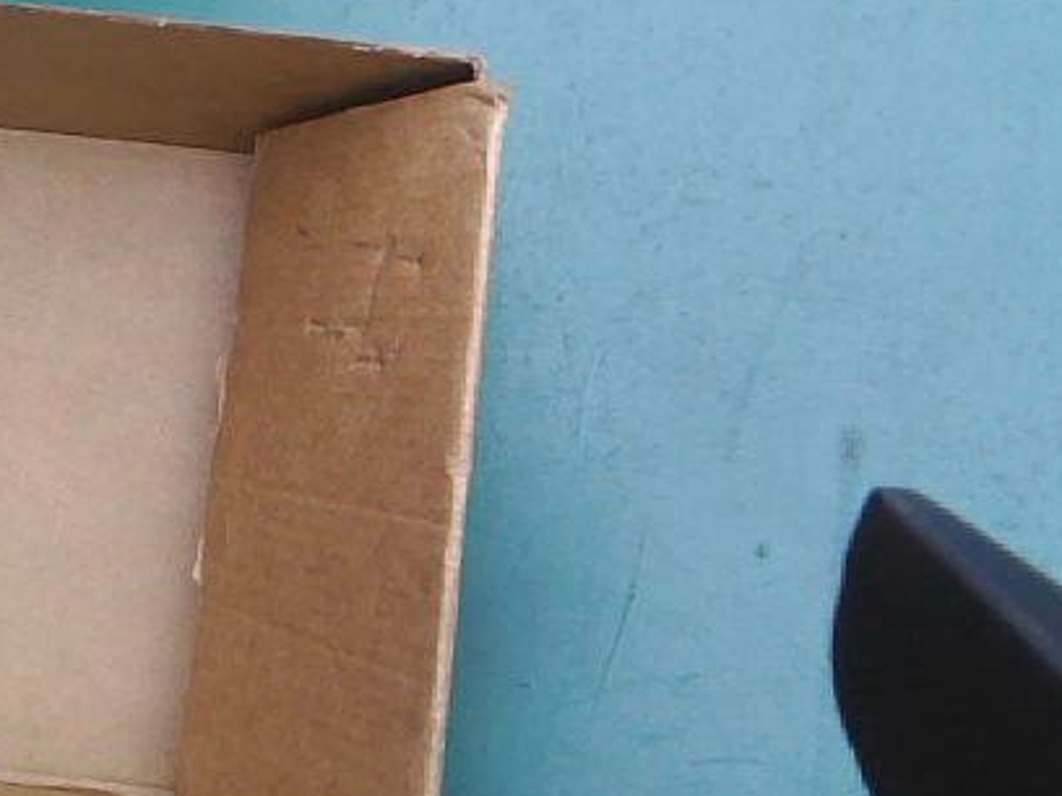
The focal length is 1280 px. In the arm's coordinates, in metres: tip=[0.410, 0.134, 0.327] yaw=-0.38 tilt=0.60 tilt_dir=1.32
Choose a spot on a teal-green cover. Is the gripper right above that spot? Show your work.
Teal-green cover: at (852, 61)
Going straight down, the gripper lands at: (437, 558)
Offset right in the image ≈ 0.115 m
Offset up in the image ≈ 0.141 m
Image right, in the arm's axes = (cos(yaw), sin(yaw)) = (cos(-0.38), sin(-0.38)) = (0.929, -0.371)
Image up, in the arm's axes = (-sin(yaw), cos(yaw)) = (0.371, 0.929)
Move = offset right × image right + offset up × image up = 0.115 × (0.929, -0.371) + 0.141 × (0.371, 0.929) = (0.159, 0.088) m
Goal = tip + move = (0.410, 0.134) + (0.159, 0.088) = (0.569, 0.222) m
Length of the move = √(0.159² + 0.088²) = 0.182 m
Lined up (within 0.02 m)? 0.182 ≥ 0.02, so no
